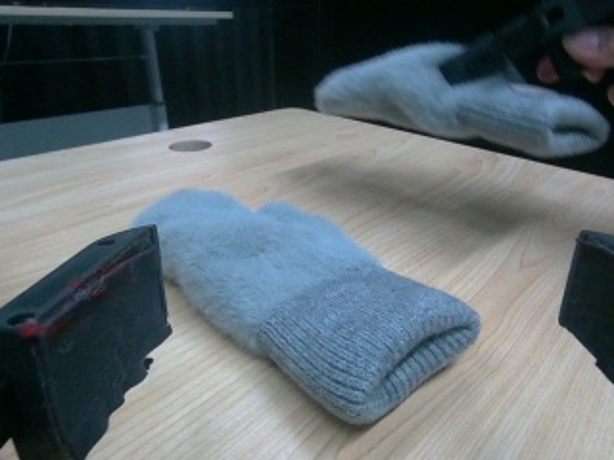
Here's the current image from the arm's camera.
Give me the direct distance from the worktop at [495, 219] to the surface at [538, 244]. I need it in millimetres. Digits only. 45
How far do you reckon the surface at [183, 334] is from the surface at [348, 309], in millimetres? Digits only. 90
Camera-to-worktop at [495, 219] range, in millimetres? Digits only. 334
